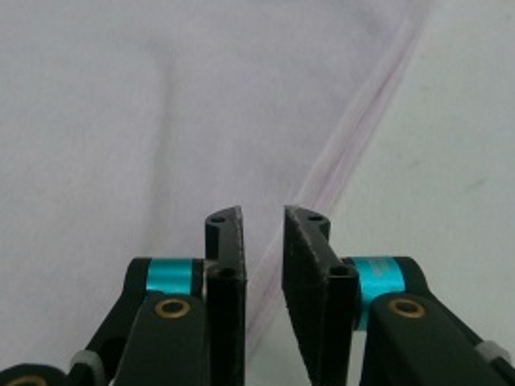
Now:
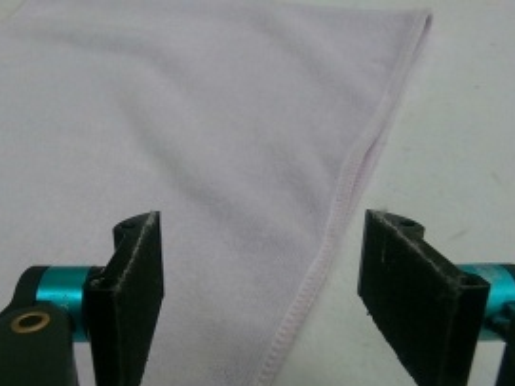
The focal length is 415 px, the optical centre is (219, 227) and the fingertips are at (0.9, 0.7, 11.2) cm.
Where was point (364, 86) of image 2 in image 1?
[385, 8]
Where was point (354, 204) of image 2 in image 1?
[361, 147]
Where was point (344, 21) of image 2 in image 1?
out of view
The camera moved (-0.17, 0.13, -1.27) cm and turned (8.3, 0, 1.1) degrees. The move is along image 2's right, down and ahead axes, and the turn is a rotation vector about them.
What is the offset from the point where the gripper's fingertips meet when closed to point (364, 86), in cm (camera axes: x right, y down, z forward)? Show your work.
In image 1: (385, 8)
Lens distortion: small
Corrected for the turn = (385, 8) rotated by (-8.3, 0, -1.1) degrees = (371, 77)
Shift in y = 77 - 86 = -9 px, too small to triangulate
Depth ≈ 24.6 cm
Right of the camera = (x - centre x) × depth / focal length = (364 - 219) × 24.6 / 415 = 8.6 cm
Down from the camera = (y - centre y) × depth / focal length = (86 - 227) × 24.6 / 415 = -8.4 cm
Offset = (right, down, depth) - fingertips = (8.6, -8.4, 24.6) - (0.9, 0.7, 11.2) = (7.7, -9.1, 13.4) cm
Between the fingers? no
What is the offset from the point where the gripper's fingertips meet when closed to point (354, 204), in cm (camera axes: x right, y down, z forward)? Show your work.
In image 1: (361, 147)
Lens distortion: small
Corrected for the turn = (361, 147) rotated by (-8.3, 0, -1.1) degrees = (358, 205)
Shift in x = 358 - 354 = 4 px, too small to triangulate
Depth ≈ 18.6 cm
Right of the camera = (x - centre x) × depth / focal length = (354 - 219) × 18.6 / 415 = 6.1 cm
Down from the camera = (y - centre y) × depth / focal length = (204 - 227) × 18.6 / 415 = -1.0 cm
Offset = (right, down, depth) - fingertips = (6.1, -1.0, 18.6) - (0.9, 0.7, 11.2) = (5.2, -1.7, 7.4) cm
Between the fingers? no
